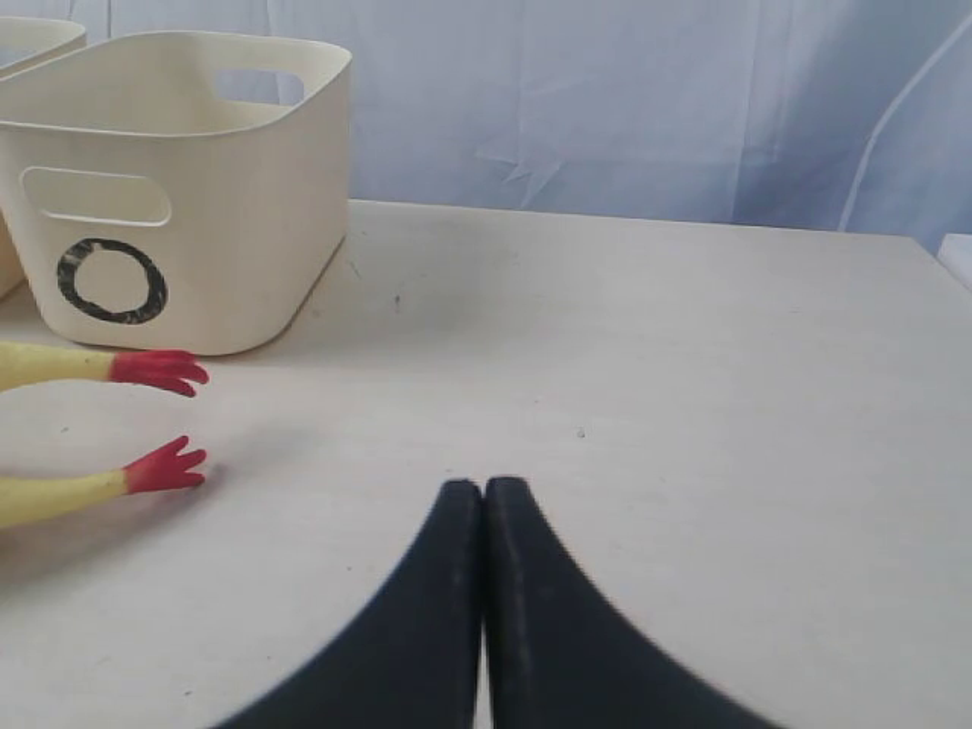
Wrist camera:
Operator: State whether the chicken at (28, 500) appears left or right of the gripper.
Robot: Left.
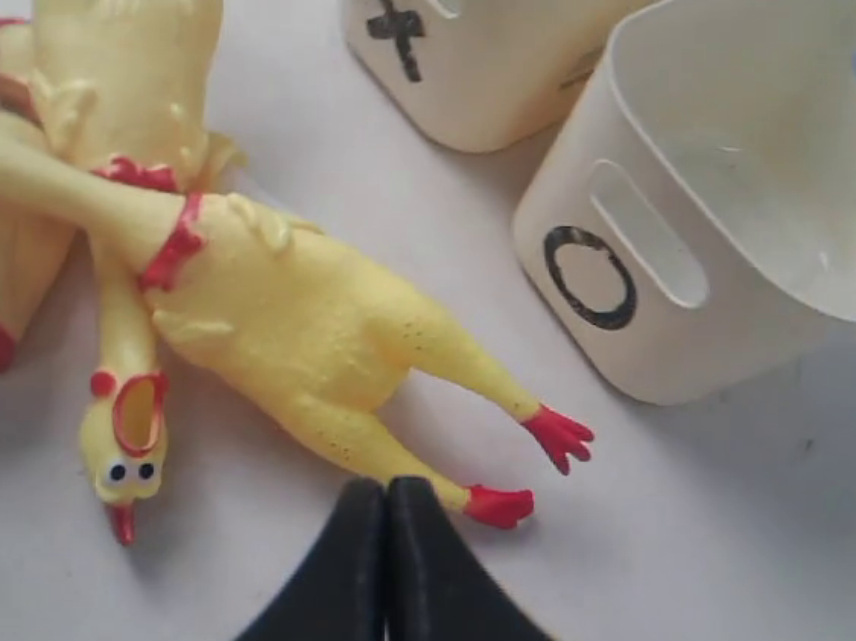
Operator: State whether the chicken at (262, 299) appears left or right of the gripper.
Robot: Left.
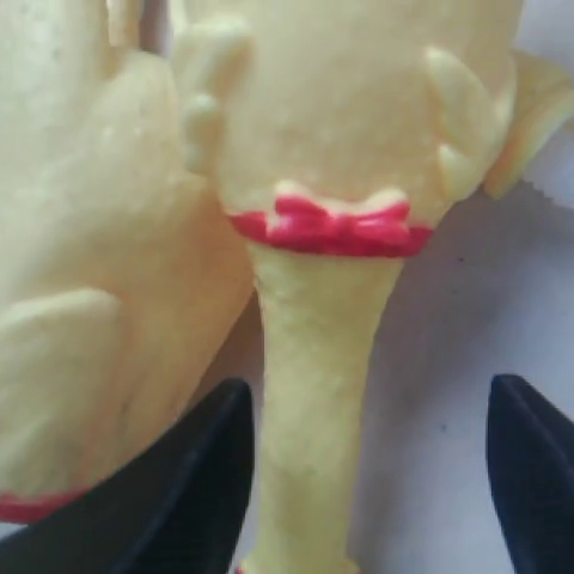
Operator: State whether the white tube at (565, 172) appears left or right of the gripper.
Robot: Right.
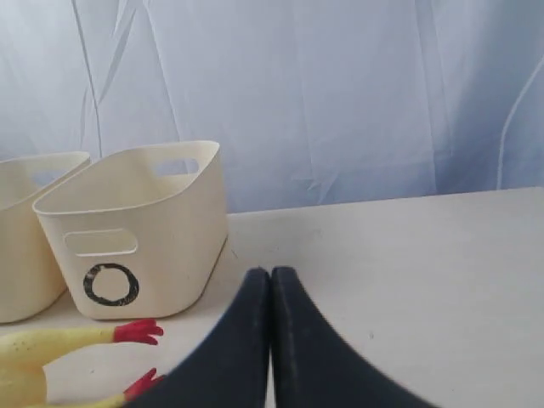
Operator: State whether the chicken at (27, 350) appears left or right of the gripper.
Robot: Left.
